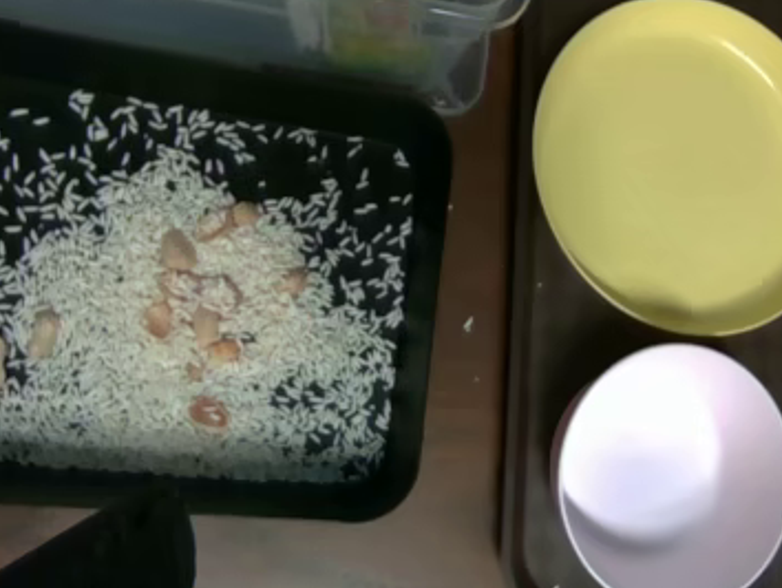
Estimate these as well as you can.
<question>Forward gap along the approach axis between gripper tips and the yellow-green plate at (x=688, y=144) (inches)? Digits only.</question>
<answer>12.5</answer>
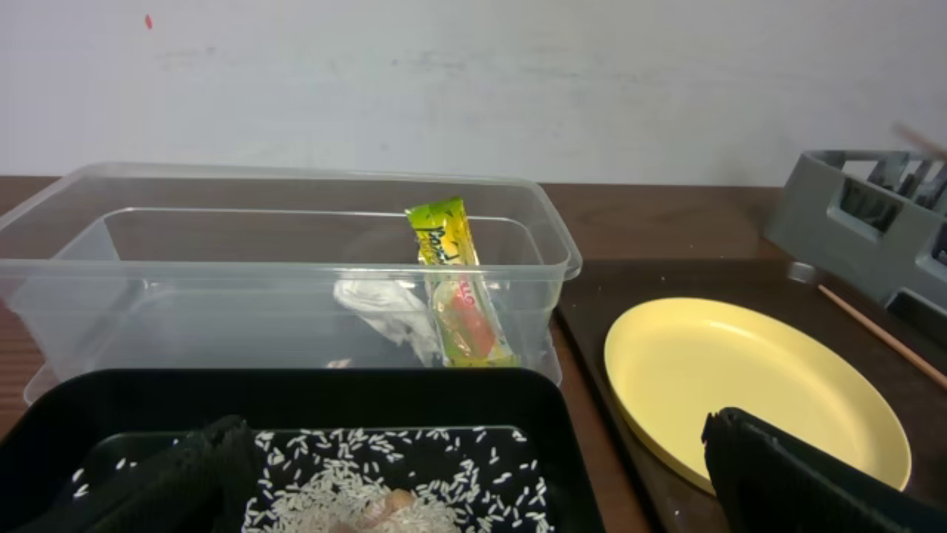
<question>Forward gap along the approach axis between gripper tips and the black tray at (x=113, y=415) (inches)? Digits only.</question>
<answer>4.9</answer>
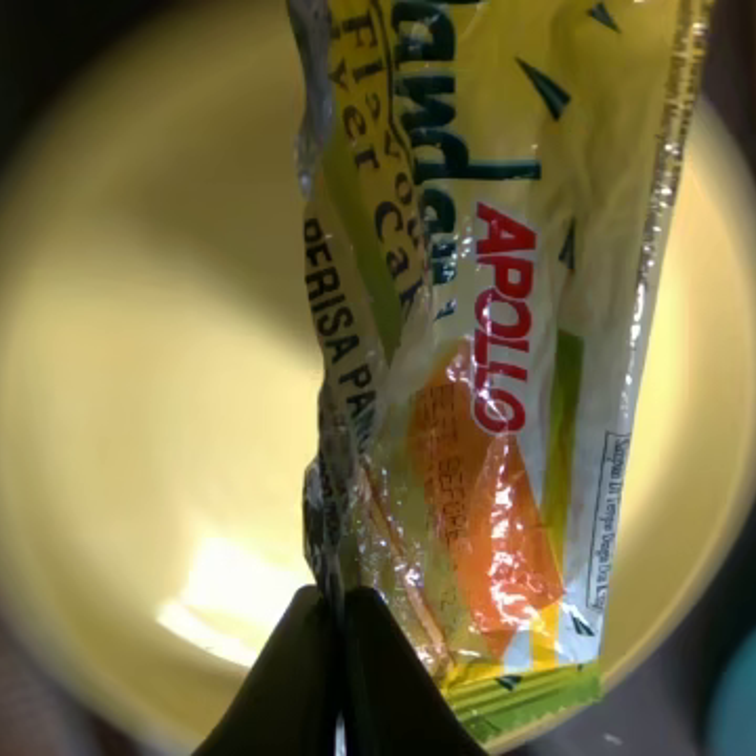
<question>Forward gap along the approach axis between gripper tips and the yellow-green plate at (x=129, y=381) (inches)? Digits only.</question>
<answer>3.2</answer>
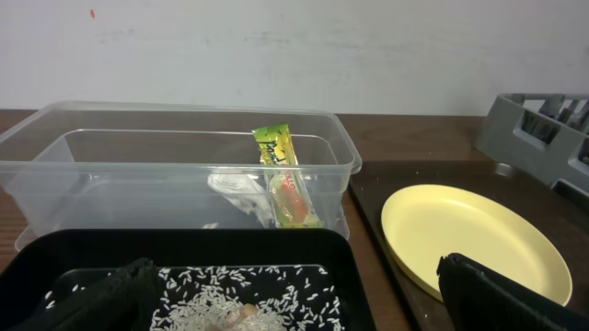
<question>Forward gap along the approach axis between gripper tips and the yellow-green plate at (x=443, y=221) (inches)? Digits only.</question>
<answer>9.0</answer>
